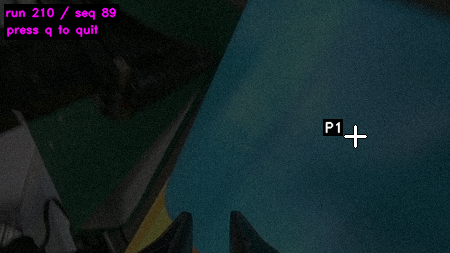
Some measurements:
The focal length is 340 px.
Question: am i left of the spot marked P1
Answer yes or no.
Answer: yes

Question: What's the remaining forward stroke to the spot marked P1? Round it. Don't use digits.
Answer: three centimetres

